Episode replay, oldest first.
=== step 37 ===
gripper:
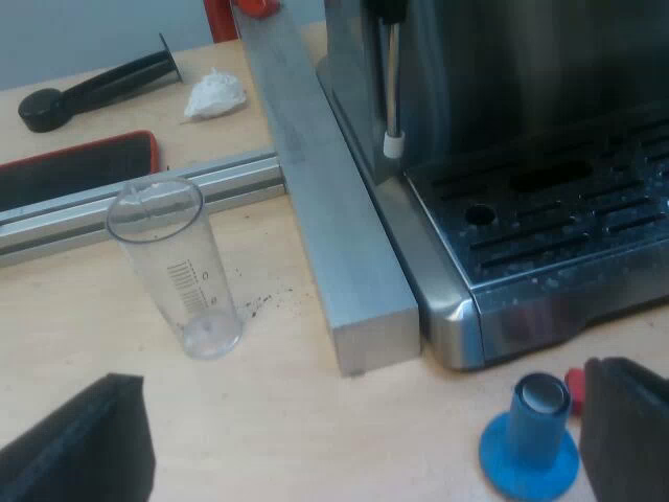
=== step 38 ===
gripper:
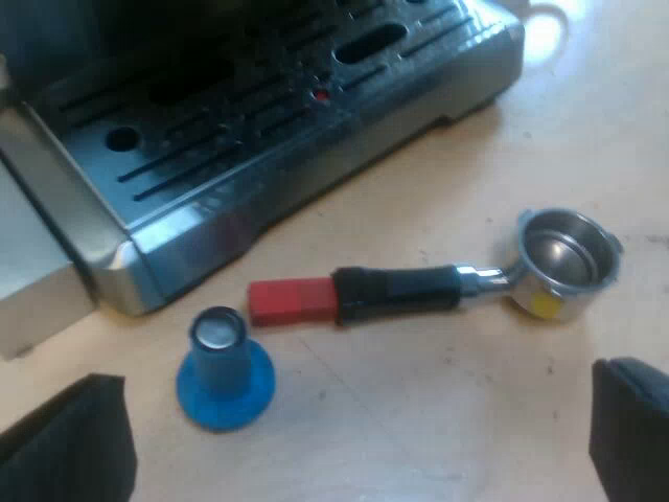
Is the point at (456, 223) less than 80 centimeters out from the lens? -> Yes.
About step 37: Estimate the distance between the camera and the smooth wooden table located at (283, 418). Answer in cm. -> I'd say 37.6 centimeters.
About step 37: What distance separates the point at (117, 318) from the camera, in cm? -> Roughly 44.5 centimeters.
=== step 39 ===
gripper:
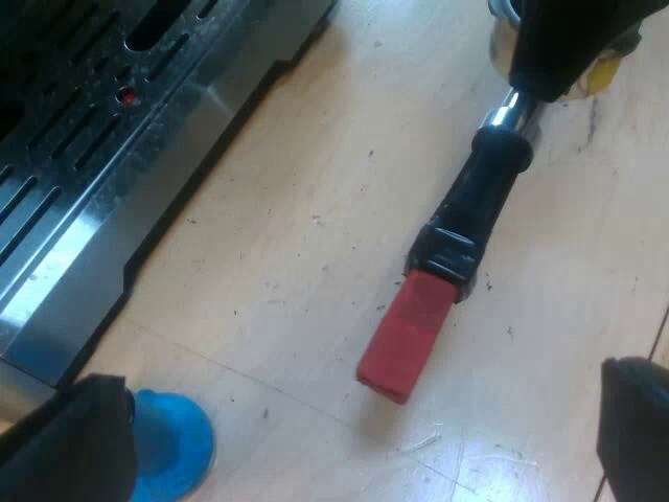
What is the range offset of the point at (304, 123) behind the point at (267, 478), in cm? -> It's 9.1 centimeters farther away.
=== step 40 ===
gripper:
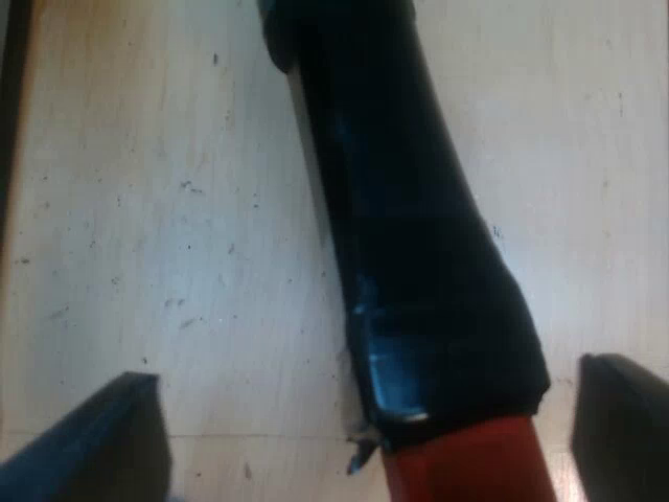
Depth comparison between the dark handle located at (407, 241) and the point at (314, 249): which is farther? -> The point at (314, 249), by depth.
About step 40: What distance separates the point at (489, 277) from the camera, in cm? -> The depth is 8.6 centimeters.
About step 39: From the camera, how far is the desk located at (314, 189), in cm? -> Roughly 36.3 centimeters from the viewpoint.
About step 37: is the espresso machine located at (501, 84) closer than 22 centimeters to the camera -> No.
